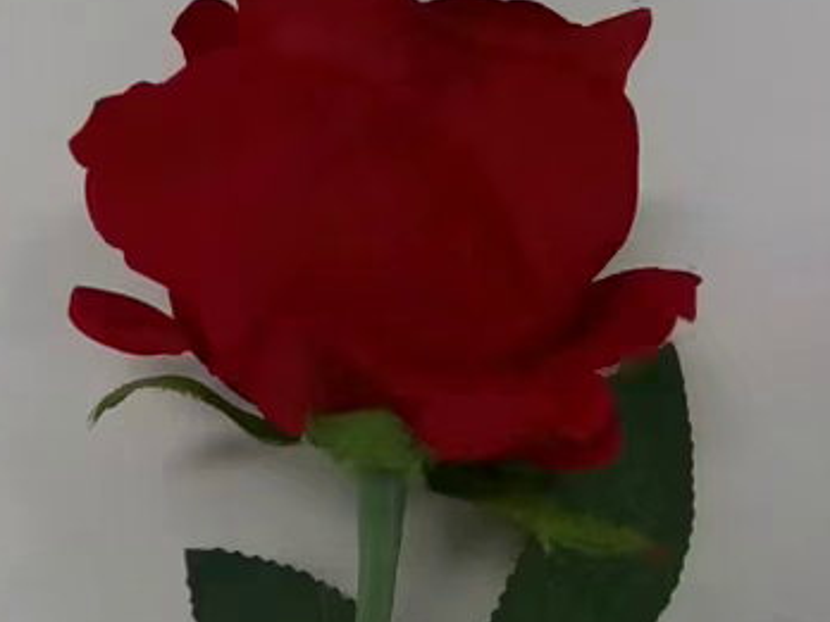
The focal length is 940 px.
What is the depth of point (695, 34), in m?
0.186
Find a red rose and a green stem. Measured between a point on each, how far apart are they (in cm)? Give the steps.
Red rose: at (323, 184), depth: about 11.4 cm
Green stem: at (380, 504), depth: about 14.6 cm
Gap across the image: about 4.3 cm
Depth gap = 14.6 - 11.4 = 3.2 cm
Total distance = sqrt(gap across the image^2 + depth gap^2) = sqrt(4.3^2 + 3.2^2) = 5.4 cm
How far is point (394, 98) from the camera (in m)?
0.112
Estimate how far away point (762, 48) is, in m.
0.187
